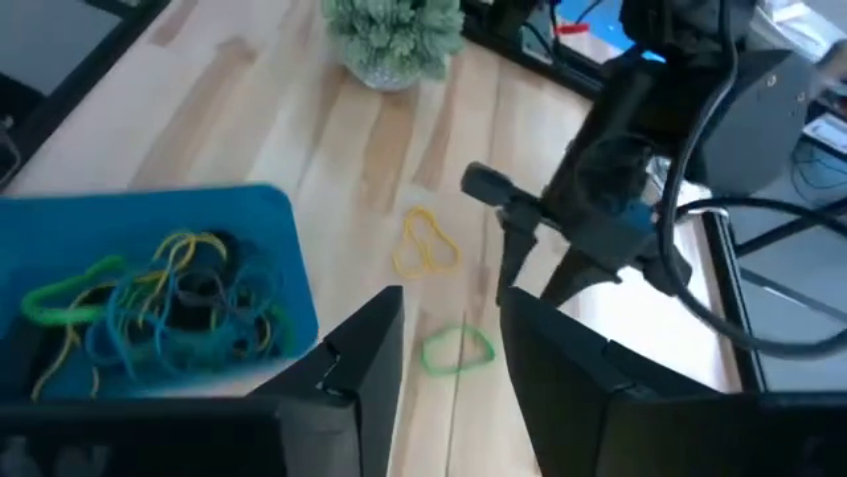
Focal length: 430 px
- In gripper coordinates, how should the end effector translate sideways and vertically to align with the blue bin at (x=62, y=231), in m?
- The gripper should go 0.238 m left and 0.036 m down.
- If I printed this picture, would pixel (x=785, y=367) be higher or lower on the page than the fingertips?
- In the picture, pixel (x=785, y=367) appears lower than the fingertips.
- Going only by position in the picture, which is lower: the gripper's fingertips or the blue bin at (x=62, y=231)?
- In the picture, the gripper's fingertips appear lower than the blue bin at (x=62, y=231).
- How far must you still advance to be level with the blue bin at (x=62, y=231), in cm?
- About 15.9 cm along the axis.
